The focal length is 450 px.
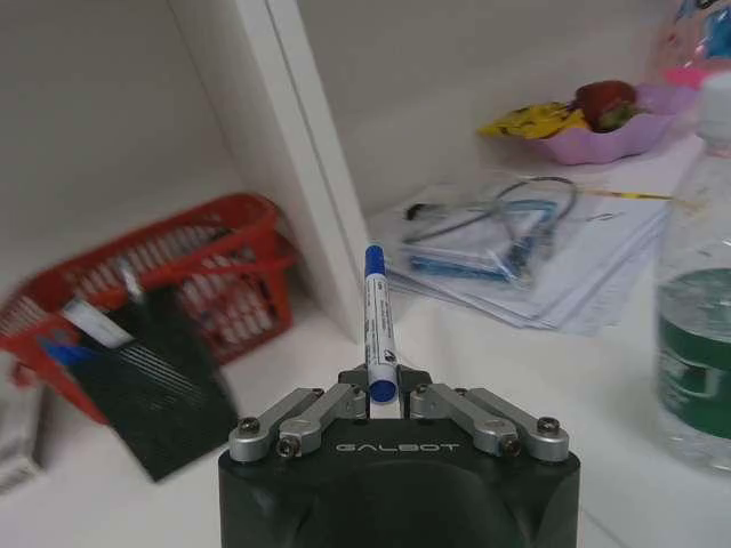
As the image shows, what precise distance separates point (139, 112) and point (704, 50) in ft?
2.690

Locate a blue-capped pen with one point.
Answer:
[377,324]

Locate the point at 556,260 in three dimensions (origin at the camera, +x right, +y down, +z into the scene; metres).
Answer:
(0.172, -0.014, 0.388)

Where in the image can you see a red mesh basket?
(206, 273)

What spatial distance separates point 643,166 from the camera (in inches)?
21.36

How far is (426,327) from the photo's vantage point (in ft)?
1.252

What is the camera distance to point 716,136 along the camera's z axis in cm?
16.2

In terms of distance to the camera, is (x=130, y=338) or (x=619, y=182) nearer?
(x=130, y=338)

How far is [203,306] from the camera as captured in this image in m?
0.384

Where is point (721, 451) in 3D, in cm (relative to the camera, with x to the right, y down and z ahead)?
(16.7, 8.0, 20.4)

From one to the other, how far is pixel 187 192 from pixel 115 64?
0.469 ft

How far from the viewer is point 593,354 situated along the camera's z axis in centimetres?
30.0

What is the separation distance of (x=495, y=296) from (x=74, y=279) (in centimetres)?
43.0

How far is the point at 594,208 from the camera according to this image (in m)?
0.455

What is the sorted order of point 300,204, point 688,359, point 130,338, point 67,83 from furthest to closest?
point 67,83 > point 300,204 > point 130,338 > point 688,359

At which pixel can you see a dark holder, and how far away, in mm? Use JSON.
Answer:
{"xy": [173, 384], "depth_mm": 296}

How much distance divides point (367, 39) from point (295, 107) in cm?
31.0

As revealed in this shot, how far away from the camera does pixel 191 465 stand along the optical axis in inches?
12.58

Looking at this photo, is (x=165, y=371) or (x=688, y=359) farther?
(x=165, y=371)

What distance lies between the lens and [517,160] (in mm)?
677
